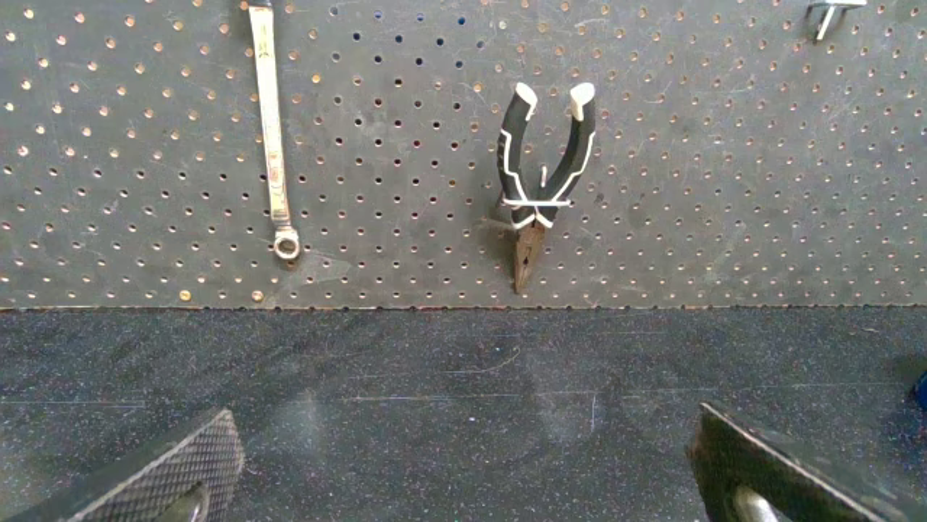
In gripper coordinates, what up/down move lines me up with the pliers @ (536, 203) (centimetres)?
3.0 down
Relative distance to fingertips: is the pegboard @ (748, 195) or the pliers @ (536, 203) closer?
pliers
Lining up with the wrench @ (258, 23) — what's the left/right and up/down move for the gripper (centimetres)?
13.0 left and 7.7 up
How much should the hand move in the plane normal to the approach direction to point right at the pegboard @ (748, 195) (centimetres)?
21.2 right and 4.2 down
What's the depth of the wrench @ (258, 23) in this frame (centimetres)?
27.4
